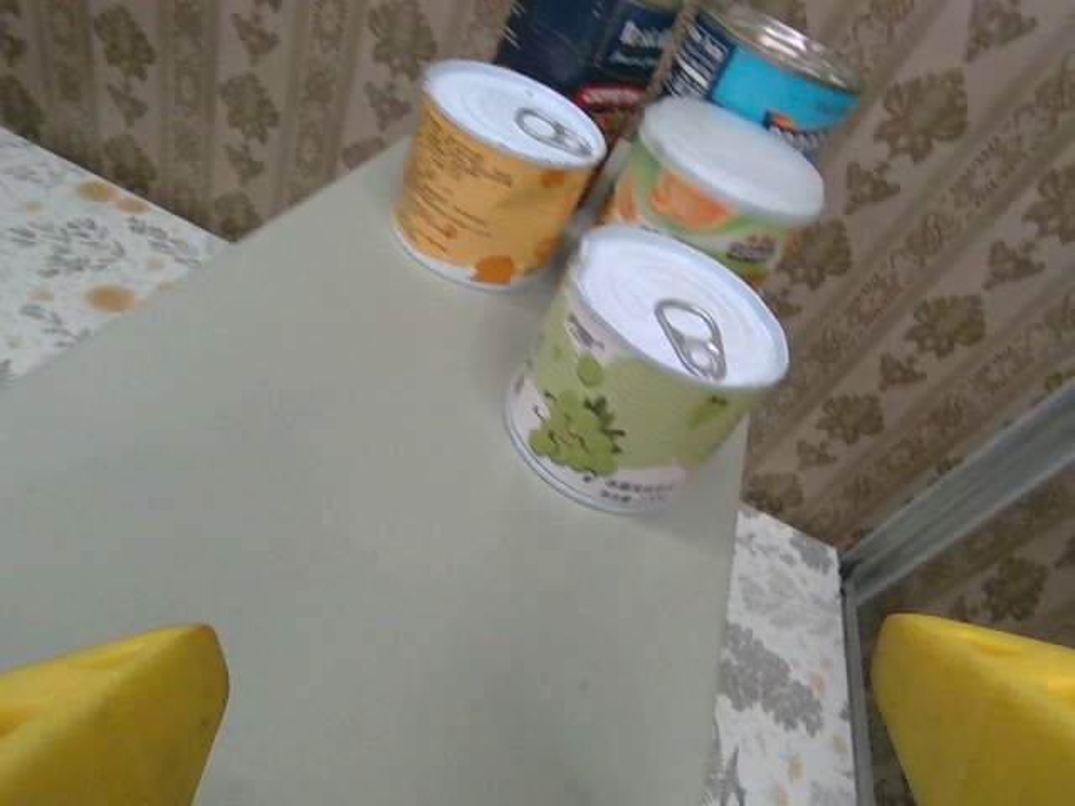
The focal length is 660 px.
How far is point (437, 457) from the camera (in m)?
0.206
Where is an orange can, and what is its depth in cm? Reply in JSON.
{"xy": [506, 155], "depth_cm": 23.4}
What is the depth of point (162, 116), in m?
0.704
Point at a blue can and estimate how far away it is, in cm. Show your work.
Pixel: (741, 59)
Opposite edges: (685, 40), (848, 113)
Size in the image = √((848 − 685)² + (113 − 40)²) = 179 px
Real size ≈ 7.8 cm
Depth = focal length × real size ÷ size in the image = 660 × 7.8 ÷ 179 = 28.8 cm
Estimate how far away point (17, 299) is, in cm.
59.9
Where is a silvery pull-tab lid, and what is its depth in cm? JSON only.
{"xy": [699, 351], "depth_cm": 19.0}
